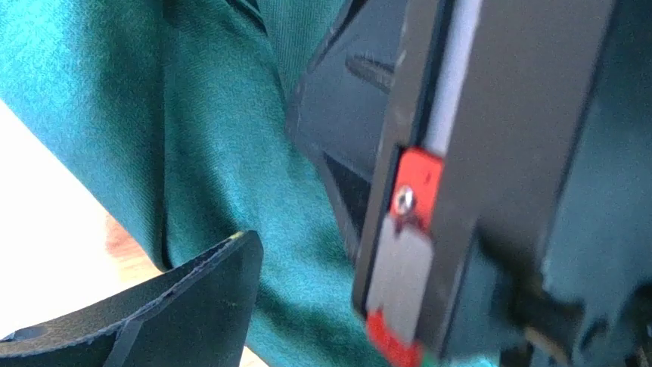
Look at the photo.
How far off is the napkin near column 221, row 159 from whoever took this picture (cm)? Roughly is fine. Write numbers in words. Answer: fifteen centimetres
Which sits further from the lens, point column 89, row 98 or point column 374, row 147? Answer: point column 89, row 98
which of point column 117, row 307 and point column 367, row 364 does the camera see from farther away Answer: point column 367, row 364
